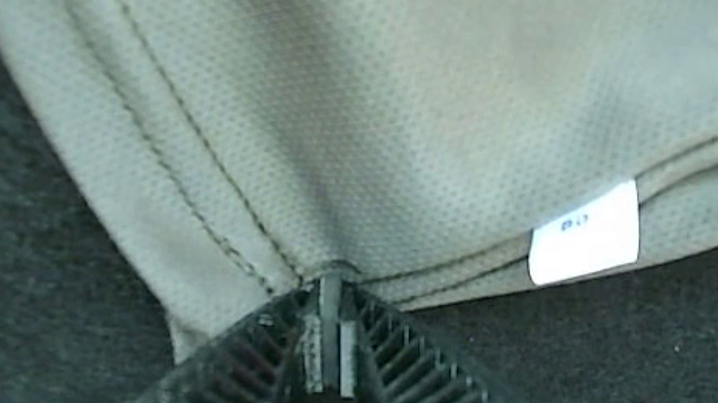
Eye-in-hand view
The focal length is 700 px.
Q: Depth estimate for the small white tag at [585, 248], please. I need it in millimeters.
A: Approximately 155 millimeters.
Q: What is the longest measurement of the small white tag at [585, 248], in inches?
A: It measures roughly 1.0 inches.
